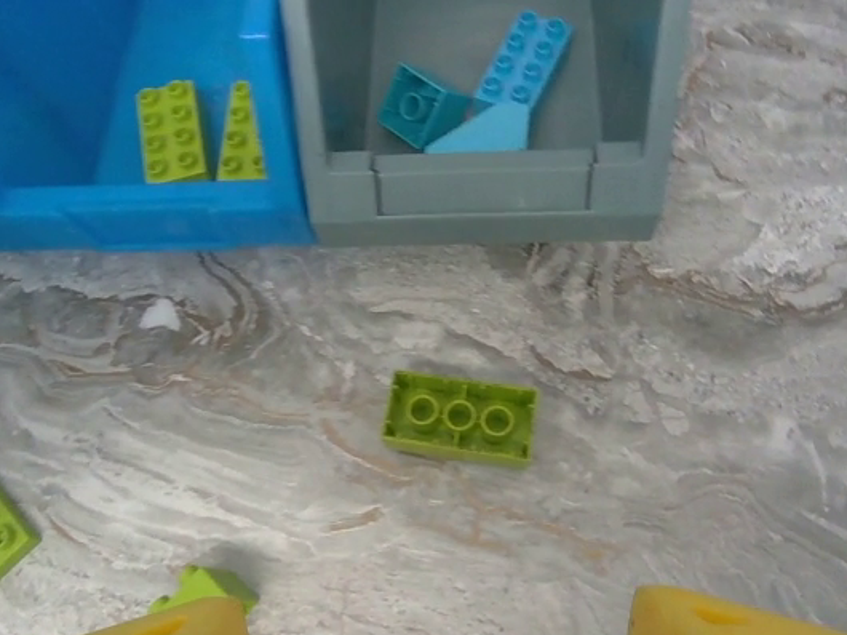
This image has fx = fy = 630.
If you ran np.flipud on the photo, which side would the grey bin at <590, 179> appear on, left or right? right
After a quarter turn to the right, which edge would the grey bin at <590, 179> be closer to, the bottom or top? bottom
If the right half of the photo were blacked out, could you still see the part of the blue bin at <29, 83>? yes
